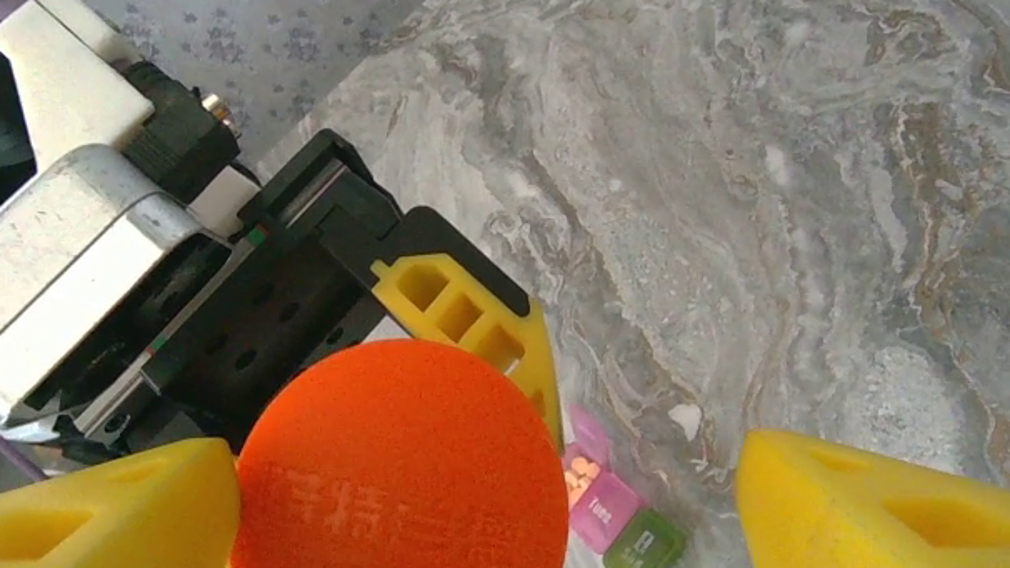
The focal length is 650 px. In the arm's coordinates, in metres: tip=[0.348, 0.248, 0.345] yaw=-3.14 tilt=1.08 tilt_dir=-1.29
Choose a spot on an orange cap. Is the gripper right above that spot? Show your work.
Orange cap: at (400, 468)
Going straight down, the gripper lands at: (486, 465)
Gap right in the image: about -0.010 m
Gap up in the image: about 0.000 m
Image right, in the arm's axes = (cos(yaw), sin(yaw)) = (cos(-3.14), sin(-3.14)) = (-1.000, -0.002)
Image up, in the arm's axes = (-sin(yaw), cos(yaw)) = (0.002, -1.000)
Move = gap right * image right + gap up * image up = -0.010 * (-1.000, -0.002) + 0.000 * (0.002, -1.000) = (0.010, 0.000) m
New position = tip + move = (0.348, 0.248) + (0.010, 0.000) = (0.358, 0.248) m
Distance to move = sqrt(0.010^2 + 0.000^2) = 0.010 m
Lined up (within 0.02 m)? 0.010 < 0.02, so yes
